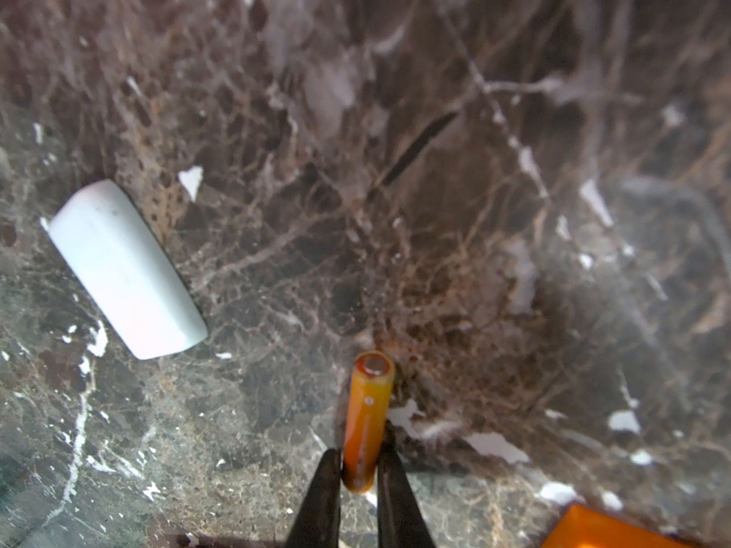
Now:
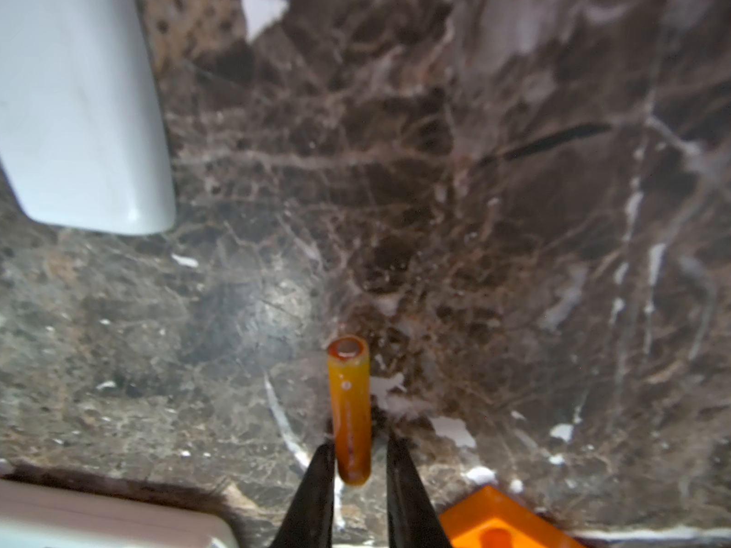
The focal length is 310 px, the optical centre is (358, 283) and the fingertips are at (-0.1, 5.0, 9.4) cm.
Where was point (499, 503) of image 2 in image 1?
[596, 525]
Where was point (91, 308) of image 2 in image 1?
[191, 407]
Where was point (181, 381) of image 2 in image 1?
[260, 448]
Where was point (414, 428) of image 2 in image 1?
[455, 452]
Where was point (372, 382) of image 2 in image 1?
[392, 413]
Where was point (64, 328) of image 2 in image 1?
[184, 426]
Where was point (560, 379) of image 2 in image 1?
[575, 360]
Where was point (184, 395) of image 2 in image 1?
[267, 459]
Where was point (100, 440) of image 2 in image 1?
[234, 508]
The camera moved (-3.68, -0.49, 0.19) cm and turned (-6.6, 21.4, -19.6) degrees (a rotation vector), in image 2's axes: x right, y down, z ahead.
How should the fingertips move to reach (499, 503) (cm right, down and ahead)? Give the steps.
In image 1: (596, 525)
Lens distortion: small
Corrected for the turn = (596, 525) rotated by (6.6, -21.4, 19.6) degrees = (373, 480)
Shift in x = 373 - 499 = -126 px
Pixels from centre = 373 - 358 = 15 px
Depth = (focal length * move right - pixels from centre * move ahead) / shift = (310 * (-3.68) - 15 * 0.19) / (-126) = (-1140.8 - 2.85) / (-126) = -1143.65 / (-126) = 9.1 cm
Right of the camera: about 4.1 cm
Down from the camera: about 6.0 cm
Offset = (right, down, depth) - fingertips = (4.1, 6.0, 9.1) - (-0.1, 5.0, 9.4) = (4.2, 1.0, -0.3) cm
Between the fingers? maybe
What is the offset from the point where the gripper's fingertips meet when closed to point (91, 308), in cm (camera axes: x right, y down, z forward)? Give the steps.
In image 1: (191, 407)
Lens distortion: small
Corrected for the turn = (191, 407) rotated by (6.6, -21.4, 19.6) degrees = (-38, 299)
Shift in x = -38 - 91 = -129 px
Pixels from centre = -38 - 358 = -396 px
Depth = (focal length * move right - pixels from centre * move ahead) / shift = (310 * (-3.68) - (-396) * 0.19) / (-129) = (-1140.8 - (-75.24)) / (-129) = -1065.56 / (-129) = 8.3 cm
Right of the camera = (x - centre x) * depth / focal length = (91 - 358) * 8.3 / 310 = -7.1 cm
Down from the camera = (y - centre y) * depth / focal length = (308 - 283) * 8.3 / 310 = 0.7 cm
Offset = (right, down, depth) - fingertips = (-7.1, 0.7, 8.3) - (-0.1, 5.0, 9.4) = (-7.0, -4.3, -1.1) cm
Between the fingers? no
